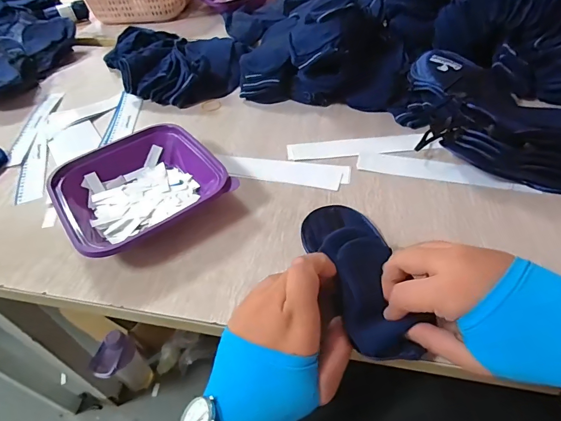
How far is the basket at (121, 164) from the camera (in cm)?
45.5
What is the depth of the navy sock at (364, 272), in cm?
34.3
